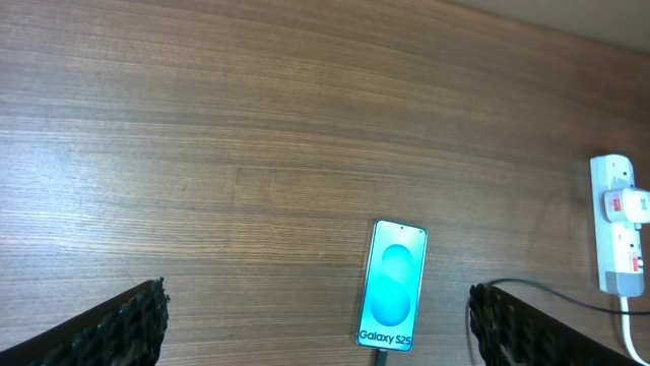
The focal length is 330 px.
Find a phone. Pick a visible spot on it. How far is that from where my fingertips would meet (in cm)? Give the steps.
Where the fingertips would meet: pixel (322, 300), depth ≈ 9.5 cm
Phone: pixel (398, 245), depth ≈ 40.1 cm
Forward = object depth − fingertip depth = 40.1 − 9.5 = 30.6 cm
Right of the fingertips ≈ 9.0 cm
Down from the fingertips ≈ 4.1 cm
Total distance = √(forward² + right² + down²) = √(30.6² + 9.0² + 4.1²) = 32.2 cm
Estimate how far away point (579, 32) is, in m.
0.56
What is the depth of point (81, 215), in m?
0.33
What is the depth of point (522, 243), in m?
0.46
